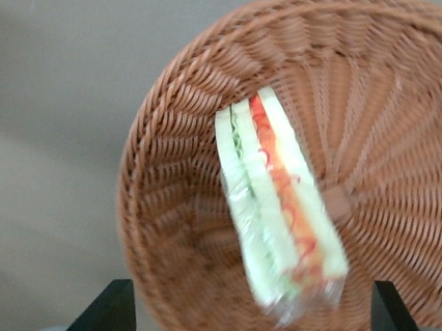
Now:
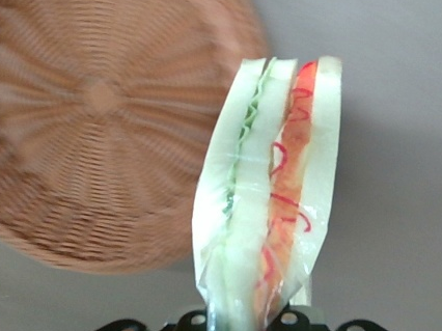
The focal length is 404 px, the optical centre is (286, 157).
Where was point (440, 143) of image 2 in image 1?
out of view
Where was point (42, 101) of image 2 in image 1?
hidden
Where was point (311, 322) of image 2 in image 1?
on the gripper
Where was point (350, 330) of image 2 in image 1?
on the gripper
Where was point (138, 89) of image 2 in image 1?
[371, 202]
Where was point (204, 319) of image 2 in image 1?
on the gripper
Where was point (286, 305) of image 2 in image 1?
on the gripper
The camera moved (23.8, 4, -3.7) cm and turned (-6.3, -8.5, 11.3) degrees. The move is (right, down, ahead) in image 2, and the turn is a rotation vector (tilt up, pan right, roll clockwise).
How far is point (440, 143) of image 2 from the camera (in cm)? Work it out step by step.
In image 1: out of view, so can't triangulate
Estimated depth ≈ 33.3 cm
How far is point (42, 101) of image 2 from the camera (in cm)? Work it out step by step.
In image 1: hidden, so can't triangulate
Estimated depth ≈ 34.9 cm
